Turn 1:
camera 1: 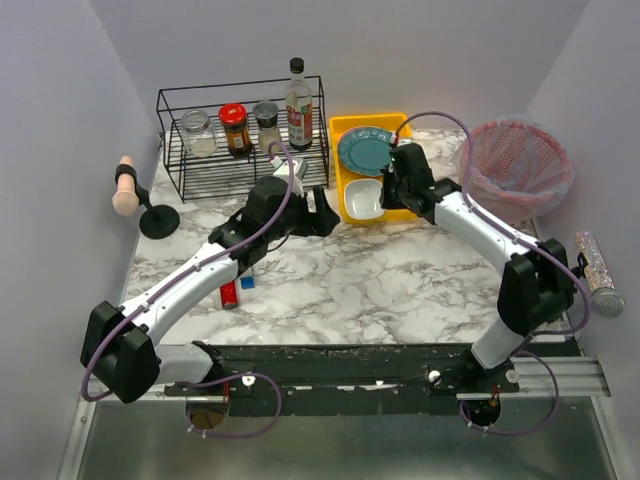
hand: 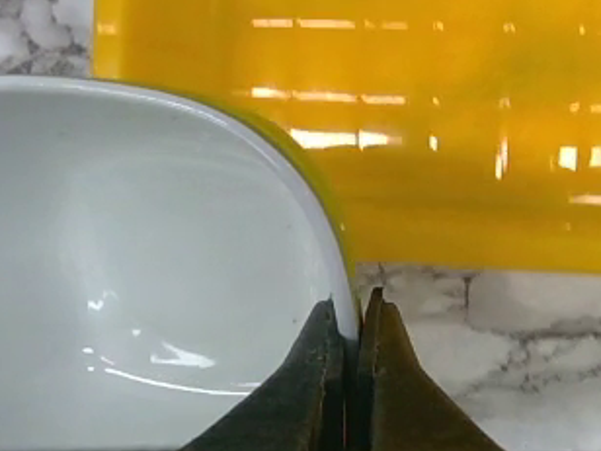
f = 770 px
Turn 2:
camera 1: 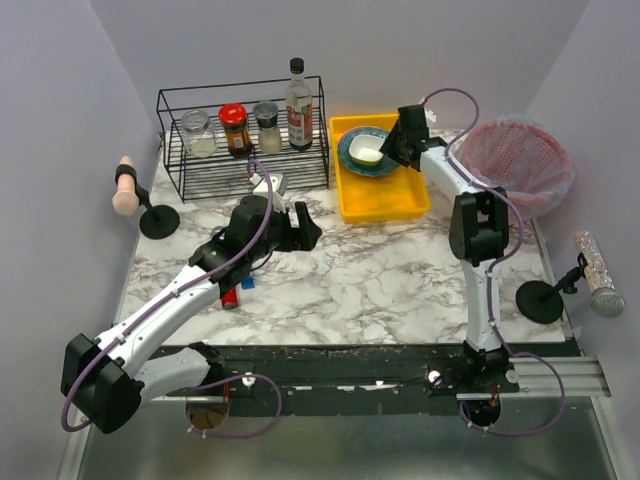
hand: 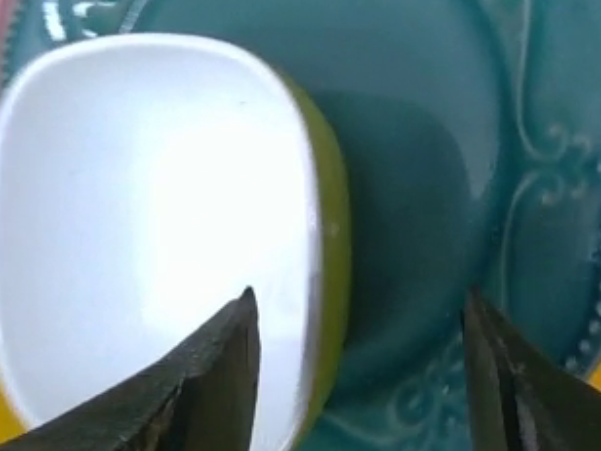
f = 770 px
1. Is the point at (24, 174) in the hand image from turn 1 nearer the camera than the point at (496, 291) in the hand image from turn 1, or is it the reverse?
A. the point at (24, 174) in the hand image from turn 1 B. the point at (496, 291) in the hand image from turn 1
A
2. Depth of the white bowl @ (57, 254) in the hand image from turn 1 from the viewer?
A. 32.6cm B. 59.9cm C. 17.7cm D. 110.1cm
C
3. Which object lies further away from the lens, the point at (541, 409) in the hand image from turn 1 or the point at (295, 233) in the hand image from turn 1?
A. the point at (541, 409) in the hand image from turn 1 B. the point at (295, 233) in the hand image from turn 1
A
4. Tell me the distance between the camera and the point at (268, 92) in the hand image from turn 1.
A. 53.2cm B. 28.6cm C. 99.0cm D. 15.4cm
B
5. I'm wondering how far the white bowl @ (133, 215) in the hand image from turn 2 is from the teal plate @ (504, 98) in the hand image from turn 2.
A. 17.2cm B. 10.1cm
B
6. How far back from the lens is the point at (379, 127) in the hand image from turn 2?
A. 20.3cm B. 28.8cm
A
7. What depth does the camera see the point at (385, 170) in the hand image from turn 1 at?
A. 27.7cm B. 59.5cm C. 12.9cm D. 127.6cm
A
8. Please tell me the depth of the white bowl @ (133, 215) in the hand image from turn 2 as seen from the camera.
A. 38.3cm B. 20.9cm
B
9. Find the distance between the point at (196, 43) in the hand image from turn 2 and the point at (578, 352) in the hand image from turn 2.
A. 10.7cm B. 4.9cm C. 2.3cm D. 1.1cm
A
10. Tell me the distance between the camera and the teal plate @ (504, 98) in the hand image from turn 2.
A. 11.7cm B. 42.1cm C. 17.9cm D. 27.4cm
C
